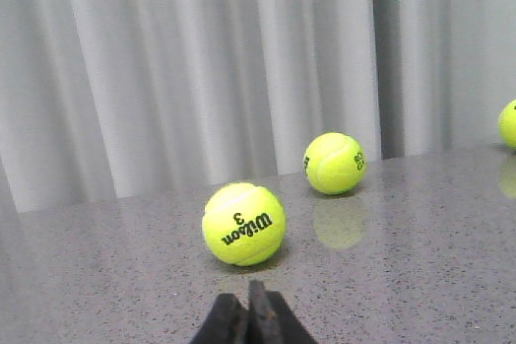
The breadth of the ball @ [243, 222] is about 66 mm.
